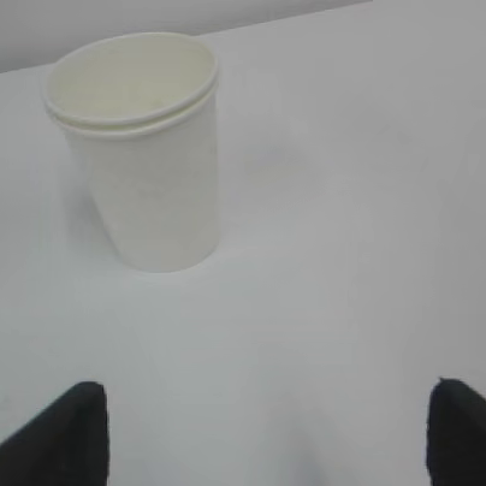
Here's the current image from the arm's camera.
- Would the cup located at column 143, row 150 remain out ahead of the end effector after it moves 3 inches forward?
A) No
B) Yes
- B)
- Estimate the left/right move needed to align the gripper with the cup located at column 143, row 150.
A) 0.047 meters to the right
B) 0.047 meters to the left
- B)
